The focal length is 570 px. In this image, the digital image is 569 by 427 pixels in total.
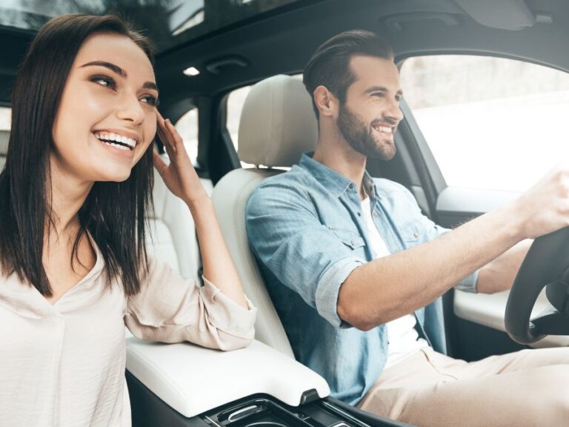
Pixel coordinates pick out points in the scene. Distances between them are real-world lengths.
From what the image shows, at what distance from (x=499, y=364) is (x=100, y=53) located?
3.33 feet

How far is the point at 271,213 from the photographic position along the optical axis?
122cm

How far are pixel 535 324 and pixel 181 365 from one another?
64cm

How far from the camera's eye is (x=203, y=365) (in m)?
1.07

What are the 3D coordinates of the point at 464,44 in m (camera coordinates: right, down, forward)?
(0.43, -0.40, 1.32)

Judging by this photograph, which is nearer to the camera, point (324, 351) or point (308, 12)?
point (324, 351)

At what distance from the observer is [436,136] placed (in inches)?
68.2

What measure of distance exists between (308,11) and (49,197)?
90 cm

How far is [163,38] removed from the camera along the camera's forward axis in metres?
2.02

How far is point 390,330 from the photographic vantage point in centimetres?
123

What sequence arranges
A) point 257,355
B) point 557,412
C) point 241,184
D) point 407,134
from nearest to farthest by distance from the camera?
1. point 557,412
2. point 257,355
3. point 241,184
4. point 407,134

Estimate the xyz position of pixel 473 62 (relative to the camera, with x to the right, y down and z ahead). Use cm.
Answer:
(46, -37, 135)

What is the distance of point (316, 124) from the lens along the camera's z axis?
4.59 feet

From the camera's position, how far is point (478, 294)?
5.15 ft

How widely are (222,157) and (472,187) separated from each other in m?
1.13

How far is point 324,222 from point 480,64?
0.56 meters

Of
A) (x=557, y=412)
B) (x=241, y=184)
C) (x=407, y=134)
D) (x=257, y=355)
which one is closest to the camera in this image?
(x=557, y=412)

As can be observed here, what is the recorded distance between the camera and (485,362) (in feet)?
4.13

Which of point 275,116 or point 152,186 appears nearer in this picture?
point 152,186

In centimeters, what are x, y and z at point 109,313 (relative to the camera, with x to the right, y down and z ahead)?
(-29, 17, 97)

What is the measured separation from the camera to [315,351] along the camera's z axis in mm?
1220

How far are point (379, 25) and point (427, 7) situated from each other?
0.44 ft

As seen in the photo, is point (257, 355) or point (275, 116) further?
point (275, 116)
